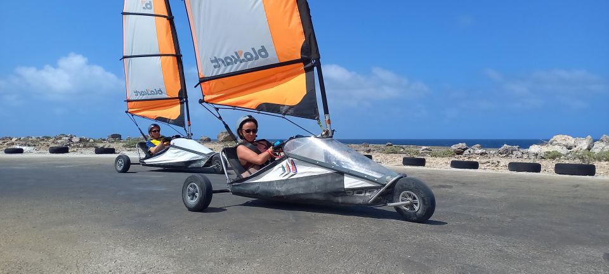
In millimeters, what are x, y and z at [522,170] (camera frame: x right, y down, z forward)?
(7378, 1149, 13914)

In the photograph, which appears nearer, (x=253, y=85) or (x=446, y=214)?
(x=446, y=214)

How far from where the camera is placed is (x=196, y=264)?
355cm

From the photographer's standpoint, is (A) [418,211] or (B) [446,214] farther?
(B) [446,214]

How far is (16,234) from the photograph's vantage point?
4.61 meters

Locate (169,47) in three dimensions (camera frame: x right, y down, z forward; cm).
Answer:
(-641, -422, 1944)

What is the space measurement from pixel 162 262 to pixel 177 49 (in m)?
17.4

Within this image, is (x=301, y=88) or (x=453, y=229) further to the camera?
(x=301, y=88)

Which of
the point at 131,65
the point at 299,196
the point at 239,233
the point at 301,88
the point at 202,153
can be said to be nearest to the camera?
the point at 239,233

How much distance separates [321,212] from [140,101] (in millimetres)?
16490

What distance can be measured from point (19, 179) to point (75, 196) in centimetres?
460

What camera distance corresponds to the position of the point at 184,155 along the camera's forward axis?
13.5 m

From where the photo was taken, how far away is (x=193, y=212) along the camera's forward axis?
6145 mm

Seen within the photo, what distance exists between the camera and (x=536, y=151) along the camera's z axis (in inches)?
1085

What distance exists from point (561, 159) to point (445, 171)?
1056cm

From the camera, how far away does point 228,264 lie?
11.7 feet

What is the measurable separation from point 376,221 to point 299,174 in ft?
4.26

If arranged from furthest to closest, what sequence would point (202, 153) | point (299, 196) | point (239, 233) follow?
point (202, 153), point (299, 196), point (239, 233)

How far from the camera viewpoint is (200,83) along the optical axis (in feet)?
30.9

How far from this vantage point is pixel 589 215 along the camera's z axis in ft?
19.6

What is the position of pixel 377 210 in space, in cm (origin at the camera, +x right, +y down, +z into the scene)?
(111, 112, 624)

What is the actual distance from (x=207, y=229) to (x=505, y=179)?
9.40 metres

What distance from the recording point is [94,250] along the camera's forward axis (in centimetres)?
393
